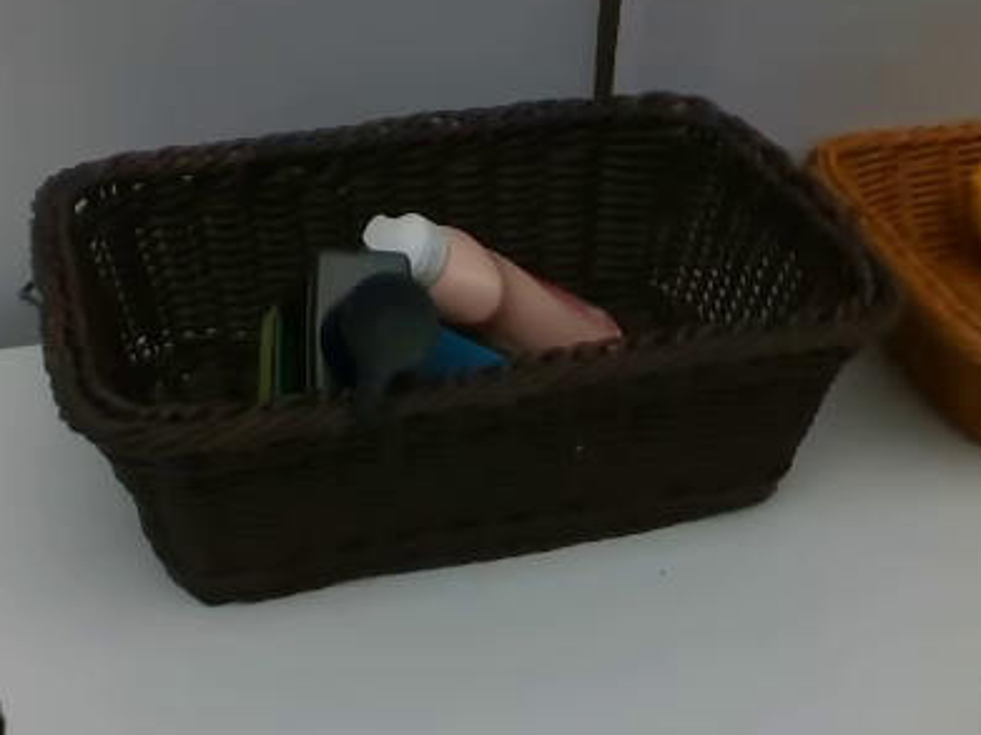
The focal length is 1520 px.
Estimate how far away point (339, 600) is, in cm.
56.1
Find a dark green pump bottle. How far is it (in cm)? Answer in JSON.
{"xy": [375, 327], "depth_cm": 50.0}
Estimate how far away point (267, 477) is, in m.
0.515
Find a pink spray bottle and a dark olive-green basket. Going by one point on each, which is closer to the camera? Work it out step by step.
Pink spray bottle: pixel (503, 282), depth ≈ 60.4 cm
Dark olive-green basket: pixel (462, 475), depth ≈ 54.1 cm
Comparison: 54.1 < 60.4
Closer to the camera: dark olive-green basket
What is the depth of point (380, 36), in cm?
68.8
